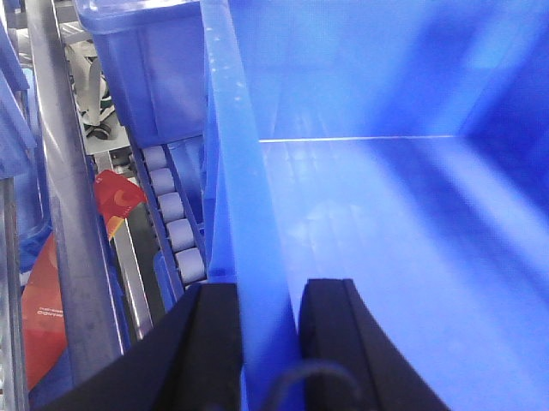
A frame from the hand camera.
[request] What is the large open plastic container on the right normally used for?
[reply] It is normally used for holding, storing or carrying items.
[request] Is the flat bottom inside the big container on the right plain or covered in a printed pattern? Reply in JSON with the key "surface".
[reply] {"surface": "plain"}
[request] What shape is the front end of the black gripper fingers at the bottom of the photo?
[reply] The black fingers narrow towards flat, blunt ends.
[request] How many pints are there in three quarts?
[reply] There are six pints in three quarts.
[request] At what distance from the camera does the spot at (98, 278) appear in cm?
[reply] 36.1 cm
